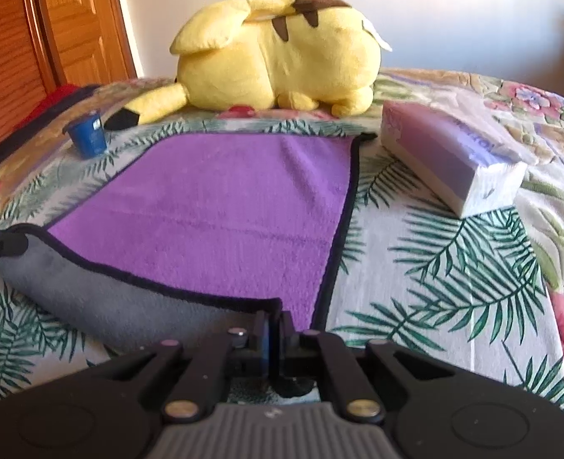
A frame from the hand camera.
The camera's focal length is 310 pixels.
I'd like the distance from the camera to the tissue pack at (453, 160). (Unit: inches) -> About 9.4 in.
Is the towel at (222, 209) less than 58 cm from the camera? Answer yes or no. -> Yes.
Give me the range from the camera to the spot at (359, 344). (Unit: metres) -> About 0.171 m.
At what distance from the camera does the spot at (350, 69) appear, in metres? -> About 0.453 m.
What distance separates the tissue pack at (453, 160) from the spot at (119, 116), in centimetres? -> About 54.0 cm.
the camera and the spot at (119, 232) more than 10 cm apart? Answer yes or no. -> Yes.
